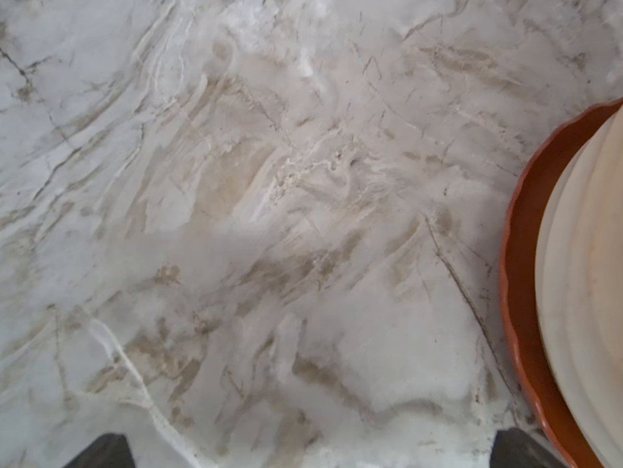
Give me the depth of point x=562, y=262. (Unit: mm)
140 mm.
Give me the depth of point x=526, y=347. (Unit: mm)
157 mm.
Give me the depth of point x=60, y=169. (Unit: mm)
221 mm.
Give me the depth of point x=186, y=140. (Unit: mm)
225 mm.
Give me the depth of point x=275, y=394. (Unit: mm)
174 mm.
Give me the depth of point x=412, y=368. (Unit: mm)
175 mm.
